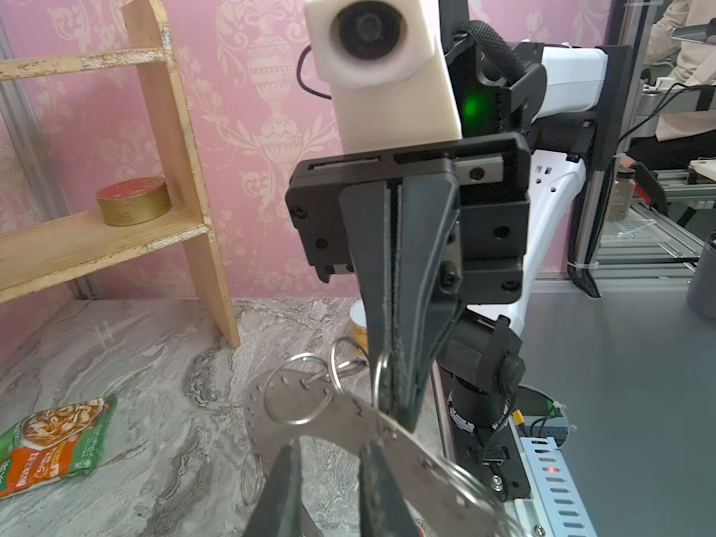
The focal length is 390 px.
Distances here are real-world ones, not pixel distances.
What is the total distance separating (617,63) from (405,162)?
369mm

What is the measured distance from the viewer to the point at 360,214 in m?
0.148

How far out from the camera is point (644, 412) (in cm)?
52.1

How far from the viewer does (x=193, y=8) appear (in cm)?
57.6

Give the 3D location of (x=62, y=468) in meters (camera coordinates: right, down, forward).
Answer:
(-0.356, 0.223, 0.456)

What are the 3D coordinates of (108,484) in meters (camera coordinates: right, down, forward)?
(-0.298, 0.239, 0.458)

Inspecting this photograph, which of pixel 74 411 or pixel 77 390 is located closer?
pixel 74 411

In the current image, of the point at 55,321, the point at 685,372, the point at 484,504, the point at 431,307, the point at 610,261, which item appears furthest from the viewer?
the point at 610,261

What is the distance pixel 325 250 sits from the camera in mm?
184

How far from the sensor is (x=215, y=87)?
63.2 cm

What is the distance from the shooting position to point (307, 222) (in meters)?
0.175

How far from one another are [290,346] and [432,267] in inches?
21.25

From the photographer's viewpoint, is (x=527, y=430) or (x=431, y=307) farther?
(x=527, y=430)

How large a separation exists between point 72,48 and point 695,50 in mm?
975

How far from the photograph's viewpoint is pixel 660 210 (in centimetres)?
96.3

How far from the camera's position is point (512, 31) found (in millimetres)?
585

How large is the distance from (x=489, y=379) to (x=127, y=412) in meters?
0.486

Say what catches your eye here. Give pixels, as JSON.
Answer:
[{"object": "keyring", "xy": [332, 427]}]
